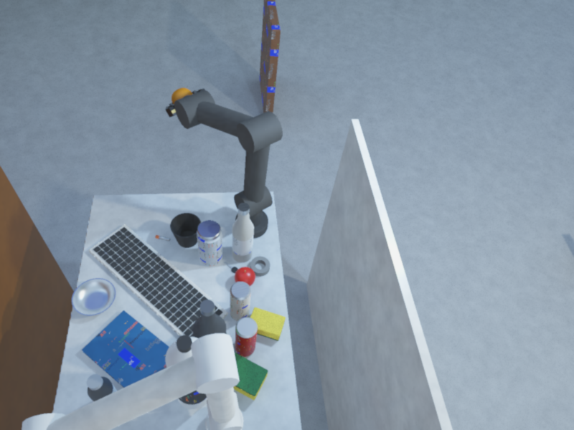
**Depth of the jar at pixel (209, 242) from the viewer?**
about 1.23 meters

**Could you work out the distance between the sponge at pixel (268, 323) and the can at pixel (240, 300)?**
about 0.12 meters

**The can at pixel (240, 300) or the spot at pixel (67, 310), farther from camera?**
the spot at pixel (67, 310)

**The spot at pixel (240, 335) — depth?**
about 1.08 meters

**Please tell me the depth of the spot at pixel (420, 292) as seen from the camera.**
about 2.16 meters

